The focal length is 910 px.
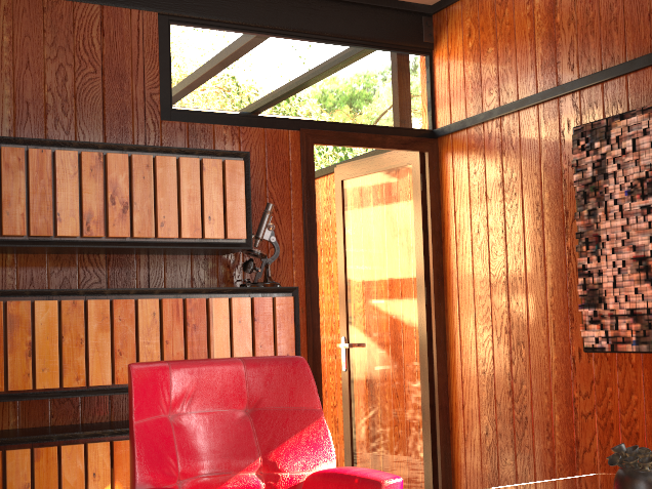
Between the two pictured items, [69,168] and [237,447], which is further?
[69,168]

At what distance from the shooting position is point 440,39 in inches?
175

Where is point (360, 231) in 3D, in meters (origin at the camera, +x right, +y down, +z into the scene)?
(0.18, -0.07, 4.81)

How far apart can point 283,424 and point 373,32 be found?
2.30m

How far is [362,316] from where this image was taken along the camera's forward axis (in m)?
4.78

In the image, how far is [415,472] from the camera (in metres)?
4.44

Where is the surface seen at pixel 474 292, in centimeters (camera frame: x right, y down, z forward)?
(68, 22, 419)

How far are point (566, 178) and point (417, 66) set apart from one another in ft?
3.66

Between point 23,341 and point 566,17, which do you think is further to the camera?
point 566,17

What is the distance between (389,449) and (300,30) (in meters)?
2.10

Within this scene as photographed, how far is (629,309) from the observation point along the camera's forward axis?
3297 mm

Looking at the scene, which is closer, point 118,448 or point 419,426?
point 118,448

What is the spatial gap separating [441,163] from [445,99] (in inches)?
11.9

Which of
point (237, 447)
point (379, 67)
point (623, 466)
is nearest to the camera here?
point (623, 466)

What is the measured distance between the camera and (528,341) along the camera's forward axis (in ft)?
12.7

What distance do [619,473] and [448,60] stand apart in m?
3.08

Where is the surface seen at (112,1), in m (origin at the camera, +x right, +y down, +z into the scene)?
(-0.87, -0.99, 3.72)

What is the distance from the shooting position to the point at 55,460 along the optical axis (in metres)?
3.13

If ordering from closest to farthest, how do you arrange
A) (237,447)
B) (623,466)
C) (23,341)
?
1. (623,466)
2. (237,447)
3. (23,341)

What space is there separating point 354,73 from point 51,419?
2.07 metres

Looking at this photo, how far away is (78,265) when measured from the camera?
3.56m

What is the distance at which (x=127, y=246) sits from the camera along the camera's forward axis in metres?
3.35

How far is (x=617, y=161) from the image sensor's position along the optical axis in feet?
11.1
